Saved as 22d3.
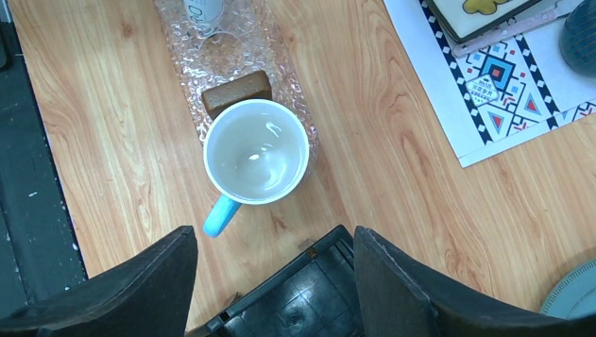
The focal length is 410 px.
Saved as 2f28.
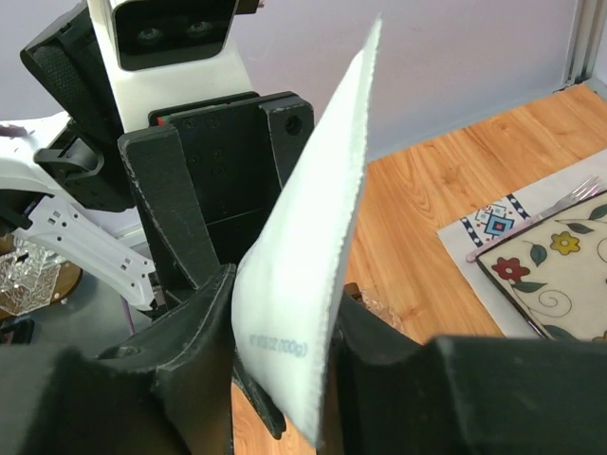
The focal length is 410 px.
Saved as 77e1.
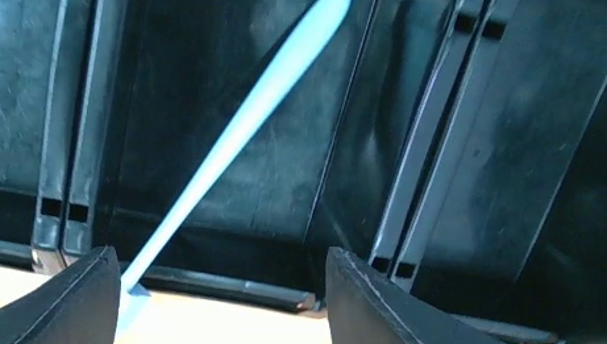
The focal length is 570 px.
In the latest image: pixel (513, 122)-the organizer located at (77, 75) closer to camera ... The organizer located at (77, 75).
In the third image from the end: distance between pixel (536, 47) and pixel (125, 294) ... 49.3 cm.
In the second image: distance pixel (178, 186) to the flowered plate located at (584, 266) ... 57.0 cm.
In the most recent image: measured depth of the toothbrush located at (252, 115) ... 23.3 cm.
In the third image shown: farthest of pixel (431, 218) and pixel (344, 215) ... Pixel (344, 215).
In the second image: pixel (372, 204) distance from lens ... 73.3 cm.
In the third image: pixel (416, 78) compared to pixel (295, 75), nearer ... Pixel (416, 78).
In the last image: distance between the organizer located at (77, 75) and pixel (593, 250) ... 23.9 cm.
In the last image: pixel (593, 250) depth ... 27.8 cm.
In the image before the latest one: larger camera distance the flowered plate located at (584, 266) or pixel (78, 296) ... Pixel (78, 296).
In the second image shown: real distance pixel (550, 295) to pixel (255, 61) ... 54.9 cm.
